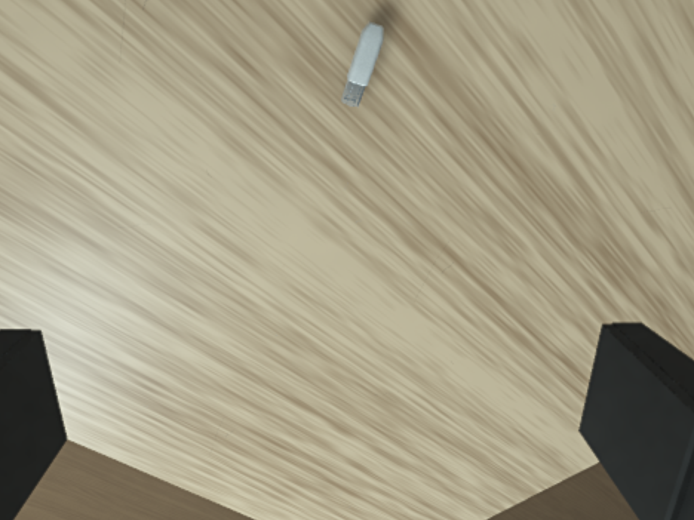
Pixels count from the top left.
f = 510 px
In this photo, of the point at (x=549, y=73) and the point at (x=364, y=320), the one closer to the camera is the point at (x=549, y=73).
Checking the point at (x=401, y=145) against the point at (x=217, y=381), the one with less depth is the point at (x=401, y=145).
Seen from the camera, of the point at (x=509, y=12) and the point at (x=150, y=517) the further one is the point at (x=150, y=517).
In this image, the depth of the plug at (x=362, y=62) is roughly 321 mm.
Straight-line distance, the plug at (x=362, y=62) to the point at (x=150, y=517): 1923 mm.
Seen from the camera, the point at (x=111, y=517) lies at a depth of 1768 mm.
